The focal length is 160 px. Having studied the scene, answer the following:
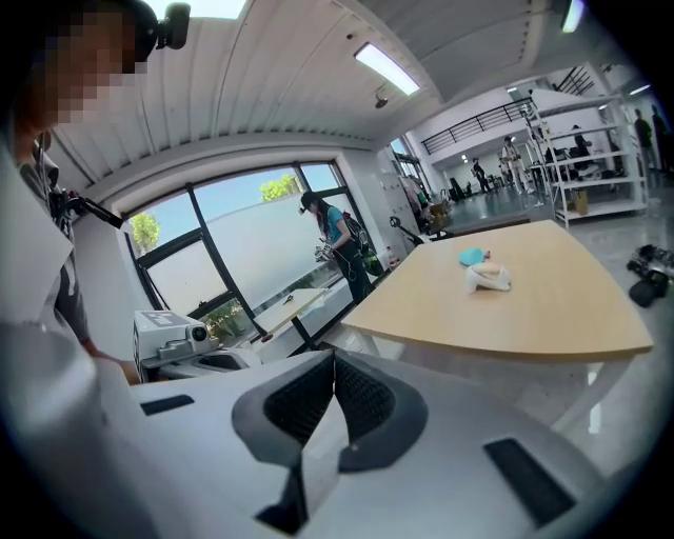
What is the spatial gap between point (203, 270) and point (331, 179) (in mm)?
2651

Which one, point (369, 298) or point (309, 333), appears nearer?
point (369, 298)

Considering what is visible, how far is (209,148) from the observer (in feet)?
4.140

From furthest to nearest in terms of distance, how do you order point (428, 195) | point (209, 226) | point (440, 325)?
point (428, 195), point (209, 226), point (440, 325)

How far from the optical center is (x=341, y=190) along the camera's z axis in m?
2.909

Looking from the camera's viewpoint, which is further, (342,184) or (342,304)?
(342,184)

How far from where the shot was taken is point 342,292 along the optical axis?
239.9 centimetres

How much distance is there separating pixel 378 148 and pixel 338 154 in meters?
1.226

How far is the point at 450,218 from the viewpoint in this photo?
361.8 centimetres

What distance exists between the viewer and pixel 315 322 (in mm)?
2086

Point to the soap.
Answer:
(486, 268)

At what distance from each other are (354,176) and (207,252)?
2725mm

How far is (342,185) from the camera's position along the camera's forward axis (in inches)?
116.81

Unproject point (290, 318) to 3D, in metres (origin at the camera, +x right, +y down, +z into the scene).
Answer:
(-0.358, 0.355, 1.193)

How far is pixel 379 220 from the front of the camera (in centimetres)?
289.7

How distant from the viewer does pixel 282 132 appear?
1829mm

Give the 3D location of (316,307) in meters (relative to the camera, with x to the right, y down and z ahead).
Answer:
(-0.266, 0.473, 2.113)

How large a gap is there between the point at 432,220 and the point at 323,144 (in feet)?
10.172
